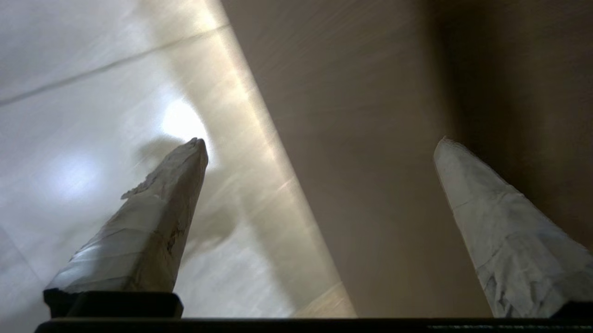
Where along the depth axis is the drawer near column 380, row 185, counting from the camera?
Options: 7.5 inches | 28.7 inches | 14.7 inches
7.5 inches
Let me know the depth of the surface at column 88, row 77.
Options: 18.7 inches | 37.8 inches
18.7 inches
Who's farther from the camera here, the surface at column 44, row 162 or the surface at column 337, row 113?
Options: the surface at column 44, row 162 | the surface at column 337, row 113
the surface at column 44, row 162
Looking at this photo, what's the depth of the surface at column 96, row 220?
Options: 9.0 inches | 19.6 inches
19.6 inches
